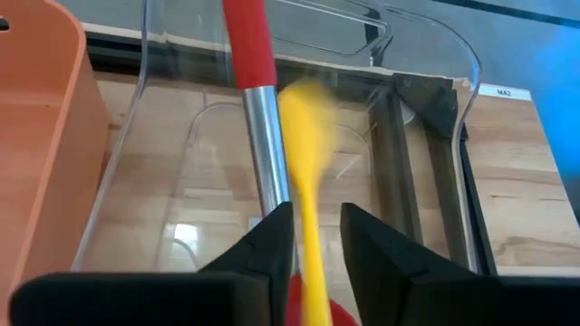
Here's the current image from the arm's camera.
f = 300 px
the yellow spoon ahead of fingertips along the gripper's axis: 0.13 m.
